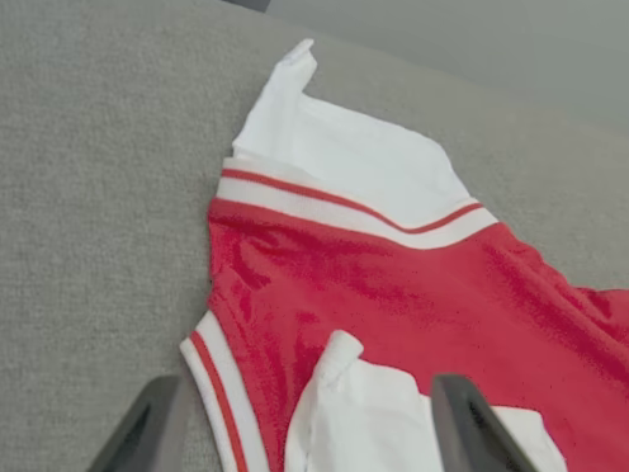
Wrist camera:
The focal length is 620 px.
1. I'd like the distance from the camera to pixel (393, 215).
Estimated at 30.3 centimetres.
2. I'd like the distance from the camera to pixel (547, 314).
Estimated at 30.9 centimetres.
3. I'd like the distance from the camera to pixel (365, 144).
Estimated at 33.5 centimetres.
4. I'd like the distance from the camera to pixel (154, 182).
Estimated at 25.7 centimetres.
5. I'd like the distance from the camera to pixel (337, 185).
Estimated at 29.6 centimetres.
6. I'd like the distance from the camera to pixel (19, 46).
Estimated at 27.5 centimetres.
